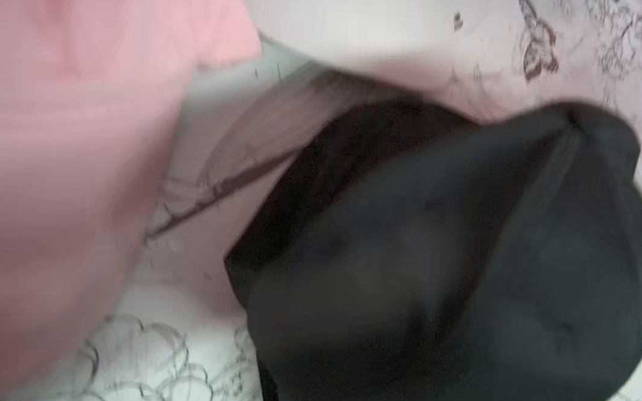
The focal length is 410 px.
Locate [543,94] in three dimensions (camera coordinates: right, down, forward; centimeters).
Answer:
(19.5, -8.8, 33.2)

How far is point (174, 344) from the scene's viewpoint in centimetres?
18.1

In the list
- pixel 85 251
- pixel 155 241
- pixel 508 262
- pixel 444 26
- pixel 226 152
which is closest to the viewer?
pixel 508 262

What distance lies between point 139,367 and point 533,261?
0.154 meters

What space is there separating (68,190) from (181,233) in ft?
0.179

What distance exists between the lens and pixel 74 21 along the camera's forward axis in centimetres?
14.4

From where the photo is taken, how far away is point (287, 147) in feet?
0.726

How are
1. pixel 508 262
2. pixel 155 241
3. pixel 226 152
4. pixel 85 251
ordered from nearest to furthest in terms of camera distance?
pixel 508 262, pixel 85 251, pixel 155 241, pixel 226 152

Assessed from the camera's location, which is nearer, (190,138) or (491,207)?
(491,207)

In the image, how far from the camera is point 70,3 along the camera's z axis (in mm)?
146

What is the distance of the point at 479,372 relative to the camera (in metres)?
0.122

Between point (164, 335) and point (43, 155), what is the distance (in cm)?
8.0

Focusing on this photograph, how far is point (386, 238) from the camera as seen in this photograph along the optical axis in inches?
5.37

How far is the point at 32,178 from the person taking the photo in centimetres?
13.6

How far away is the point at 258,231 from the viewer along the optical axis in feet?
0.649

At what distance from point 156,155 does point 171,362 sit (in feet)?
0.259

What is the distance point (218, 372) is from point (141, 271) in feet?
0.168

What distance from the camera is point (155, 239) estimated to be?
7.33 inches

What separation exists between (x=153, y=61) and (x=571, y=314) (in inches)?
6.58

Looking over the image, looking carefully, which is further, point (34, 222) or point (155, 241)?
point (155, 241)

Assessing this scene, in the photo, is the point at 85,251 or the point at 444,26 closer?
the point at 85,251

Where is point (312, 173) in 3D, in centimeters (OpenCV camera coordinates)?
(-0.3, -1.3, 21.2)

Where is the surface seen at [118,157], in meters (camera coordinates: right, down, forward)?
(-0.067, -0.014, 0.154)
